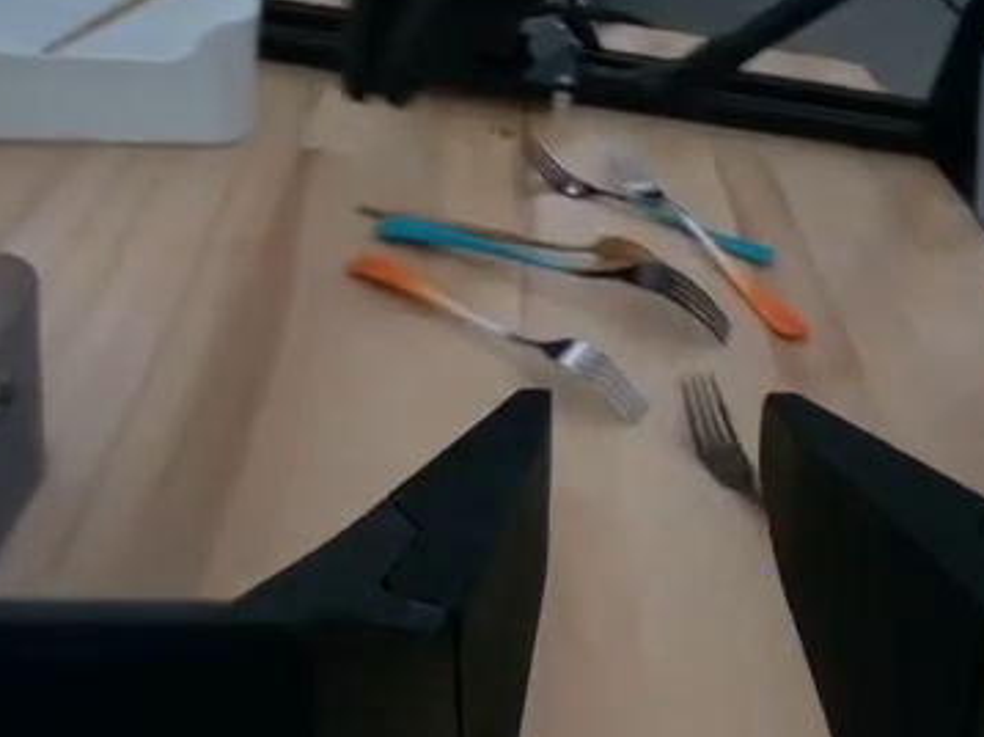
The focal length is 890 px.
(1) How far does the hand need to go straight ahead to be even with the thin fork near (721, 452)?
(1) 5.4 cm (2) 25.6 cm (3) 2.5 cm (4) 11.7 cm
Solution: (2)
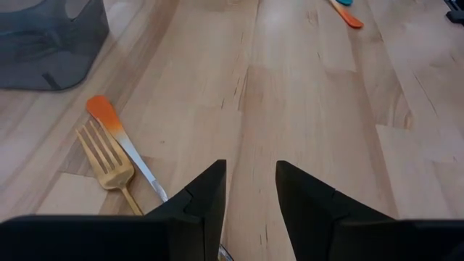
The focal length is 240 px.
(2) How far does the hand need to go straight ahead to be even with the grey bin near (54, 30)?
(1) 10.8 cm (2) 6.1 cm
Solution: (1)
